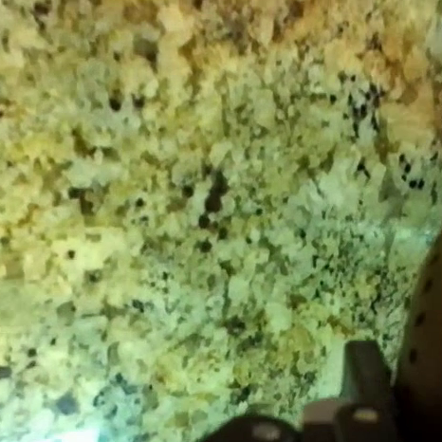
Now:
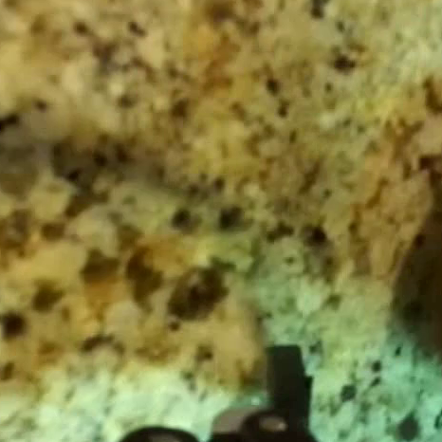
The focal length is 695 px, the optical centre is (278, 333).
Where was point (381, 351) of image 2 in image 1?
[36, 340]
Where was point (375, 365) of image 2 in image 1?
[29, 351]
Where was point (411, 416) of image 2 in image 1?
[68, 394]
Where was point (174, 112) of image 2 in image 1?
out of view
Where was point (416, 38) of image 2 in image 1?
[62, 96]
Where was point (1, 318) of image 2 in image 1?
out of view
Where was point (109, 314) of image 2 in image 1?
out of view
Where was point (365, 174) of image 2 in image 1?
[14, 199]
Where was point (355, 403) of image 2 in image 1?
[10, 380]
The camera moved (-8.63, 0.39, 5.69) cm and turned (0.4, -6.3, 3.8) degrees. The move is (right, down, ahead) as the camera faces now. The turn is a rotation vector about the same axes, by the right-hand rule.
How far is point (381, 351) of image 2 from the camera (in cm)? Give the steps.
Match in image 1: (36, 340)
Lens distortion: small
Without the rotation = (36, 340) rotated by (-0.4, 6.3, -3.8) degrees = (120, 358)
Parallax in x = 120 - 381 = -261 px
Pixels from centre = 120 - 278 = -158 px
Depth = (focal length · move right - pixels from centre · move ahead) / parallax = (695 · (-8.63) - (-158) · 5.69) / (-261) = (-5997.85 - (-899.02)) / (-261) = -5098.83 / (-261) = 19.5 cm
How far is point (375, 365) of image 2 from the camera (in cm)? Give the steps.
Match in image 1: (29, 351)
Lens distortion: small
Without the rotation = (29, 351) rotated by (-0.4, 6.3, -3.8) degrees = (114, 369)
Parallax in x = 114 - 375 = -261 px
Pixels from centre = 114 - 278 = -164 px
Depth = (focal length · move right - pixels from centre · move ahead) / parallax = (695 · (-8.63) - (-164) · 5.69) / (-261) = (-5997.85 - (-933.16)) / (-261) = -5064.69 / (-261) = 19.4 cm
